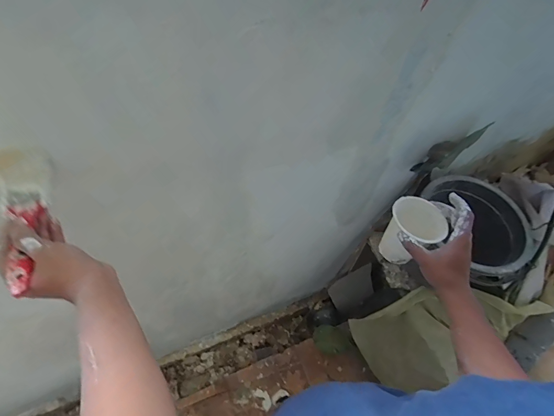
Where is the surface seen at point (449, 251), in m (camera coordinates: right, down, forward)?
(0.258, 0.065, 0.506)

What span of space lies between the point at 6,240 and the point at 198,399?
1184 mm

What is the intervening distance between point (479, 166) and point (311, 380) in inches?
40.19

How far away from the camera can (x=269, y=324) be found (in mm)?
1594

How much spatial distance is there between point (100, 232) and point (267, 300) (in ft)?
2.822

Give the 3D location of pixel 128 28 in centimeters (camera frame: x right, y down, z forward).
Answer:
(-16.4, -19.7, 37.2)

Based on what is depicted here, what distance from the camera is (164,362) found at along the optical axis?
145.3cm

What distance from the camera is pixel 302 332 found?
1645 mm

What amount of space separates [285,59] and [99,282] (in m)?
0.387

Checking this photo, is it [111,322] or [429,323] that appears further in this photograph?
[429,323]

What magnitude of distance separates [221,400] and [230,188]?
3.435 ft

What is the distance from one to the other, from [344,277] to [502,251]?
70.3cm

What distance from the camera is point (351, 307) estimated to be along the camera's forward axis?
163.4 centimetres

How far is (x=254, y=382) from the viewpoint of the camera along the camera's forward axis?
1373mm

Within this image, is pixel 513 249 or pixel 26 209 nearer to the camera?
pixel 26 209

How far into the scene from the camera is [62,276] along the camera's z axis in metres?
0.369

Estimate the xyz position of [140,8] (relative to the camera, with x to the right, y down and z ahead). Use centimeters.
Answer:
(-14.5, -21.1, 35.8)

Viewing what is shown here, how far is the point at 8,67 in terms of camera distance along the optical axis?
352 millimetres

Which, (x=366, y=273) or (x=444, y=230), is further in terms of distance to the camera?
(x=366, y=273)

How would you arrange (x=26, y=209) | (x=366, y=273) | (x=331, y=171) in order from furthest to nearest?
(x=366, y=273), (x=331, y=171), (x=26, y=209)

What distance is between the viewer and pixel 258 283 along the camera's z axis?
117.2 cm

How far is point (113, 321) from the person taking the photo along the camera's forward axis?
368 millimetres

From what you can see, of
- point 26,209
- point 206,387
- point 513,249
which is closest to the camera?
point 26,209
